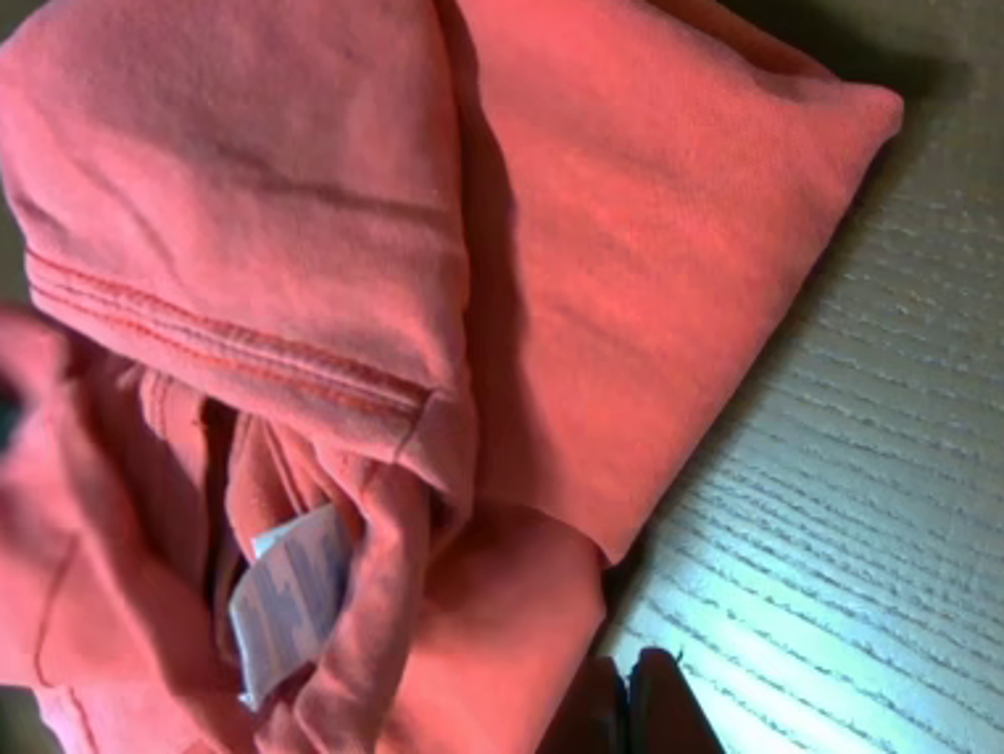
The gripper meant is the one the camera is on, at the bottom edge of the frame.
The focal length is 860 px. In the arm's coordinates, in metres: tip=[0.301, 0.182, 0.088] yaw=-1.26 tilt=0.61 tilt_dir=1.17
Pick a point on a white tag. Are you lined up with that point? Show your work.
White tag: at (288, 594)
Spot straight below the gripper: (844, 552)
Offset right in the image ≈ -0.098 m
Offset up in the image ≈ -0.007 m
Image right, in the arm's axes = (cos(yaw), sin(yaw)) = (cos(-1.26), sin(-1.26)) = (0.306, -0.952)
Image up, in the arm's axes = (-sin(yaw), cos(yaw)) = (0.952, 0.306)
Move = offset right × image right + offset up × image up = -0.098 × (0.306, -0.952) + (-0.007) × (0.952, 0.306) = (-0.037, 0.091) m
Target = tip + move = (0.301, 0.182) + (-0.037, 0.091) = (0.264, 0.273) m
Distance to move = √((-0.037)² + 0.091²) = 0.098 m
Lined up (within 0.02 m)? 0.098 ≥ 0.02, so no
